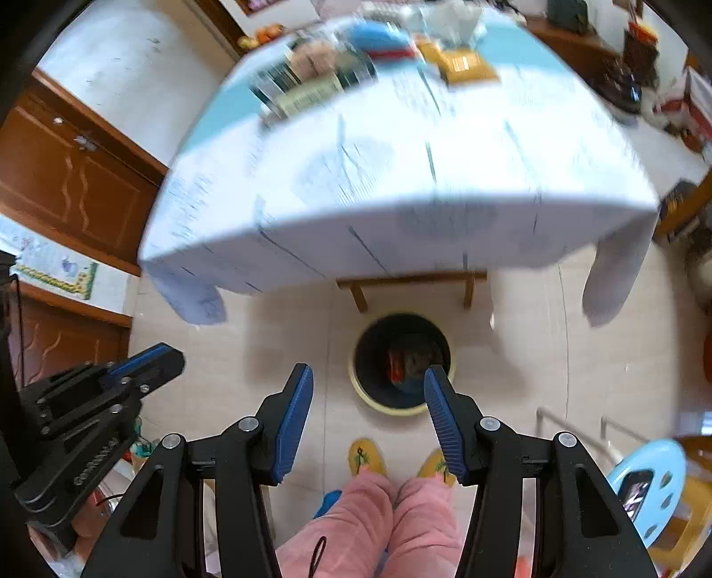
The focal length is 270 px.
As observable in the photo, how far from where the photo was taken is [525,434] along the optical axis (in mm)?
674

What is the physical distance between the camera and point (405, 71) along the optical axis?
0.26 meters

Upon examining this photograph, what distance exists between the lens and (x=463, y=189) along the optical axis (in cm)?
19.5

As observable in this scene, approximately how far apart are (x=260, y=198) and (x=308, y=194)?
60mm

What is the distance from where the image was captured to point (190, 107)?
5.758 ft

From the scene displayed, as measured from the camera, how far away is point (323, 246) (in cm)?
27.3

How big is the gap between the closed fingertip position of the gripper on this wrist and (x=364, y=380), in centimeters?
55.5

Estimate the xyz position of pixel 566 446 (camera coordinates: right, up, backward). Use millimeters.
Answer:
(62, -44, -60)

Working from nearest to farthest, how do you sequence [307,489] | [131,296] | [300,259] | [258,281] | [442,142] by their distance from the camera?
[442,142] < [300,259] < [258,281] < [307,489] < [131,296]

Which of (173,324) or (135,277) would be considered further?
(135,277)

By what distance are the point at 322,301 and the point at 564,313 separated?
84.1 cm

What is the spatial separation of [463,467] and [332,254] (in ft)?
0.83

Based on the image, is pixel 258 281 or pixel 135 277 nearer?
pixel 258 281

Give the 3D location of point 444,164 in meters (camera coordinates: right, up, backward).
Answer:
(0.066, 0.119, -0.205)

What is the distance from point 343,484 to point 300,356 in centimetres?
49.0

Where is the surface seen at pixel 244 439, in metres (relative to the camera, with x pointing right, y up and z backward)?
(-0.037, -0.040, -0.069)

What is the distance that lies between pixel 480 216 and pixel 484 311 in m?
0.66

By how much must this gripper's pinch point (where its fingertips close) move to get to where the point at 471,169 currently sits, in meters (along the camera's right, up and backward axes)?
(0.086, 0.150, -0.068)

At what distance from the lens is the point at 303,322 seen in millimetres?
987

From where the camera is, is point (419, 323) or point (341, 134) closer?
point (341, 134)

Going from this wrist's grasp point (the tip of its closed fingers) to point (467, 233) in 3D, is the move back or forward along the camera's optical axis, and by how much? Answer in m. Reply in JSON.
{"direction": "forward", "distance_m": 0.106}

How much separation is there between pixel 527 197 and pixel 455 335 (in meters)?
0.67

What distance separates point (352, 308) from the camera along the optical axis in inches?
37.25

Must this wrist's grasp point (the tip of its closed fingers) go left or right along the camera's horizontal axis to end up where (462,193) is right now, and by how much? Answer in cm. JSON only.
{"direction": "right", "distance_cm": 7.4}

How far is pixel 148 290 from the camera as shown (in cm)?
139.1

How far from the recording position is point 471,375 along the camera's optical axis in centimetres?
76.8

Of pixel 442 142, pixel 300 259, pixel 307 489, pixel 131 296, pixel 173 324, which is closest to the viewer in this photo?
pixel 442 142
